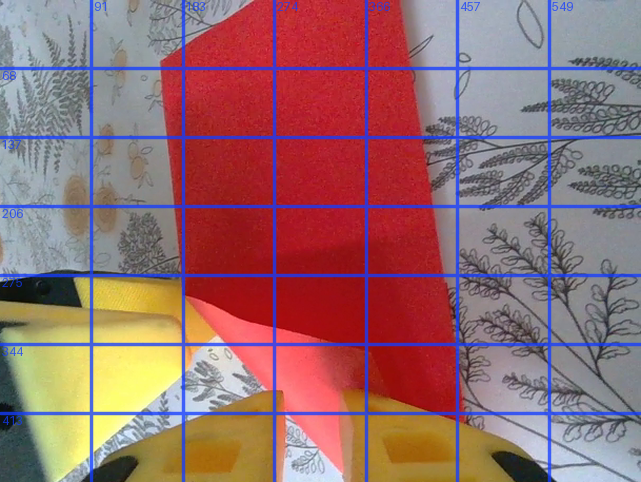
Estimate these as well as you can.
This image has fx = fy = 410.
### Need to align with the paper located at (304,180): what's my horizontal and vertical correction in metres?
Left by 0.002 m; up by 0.035 m

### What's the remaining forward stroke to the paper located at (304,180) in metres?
~0.069 m

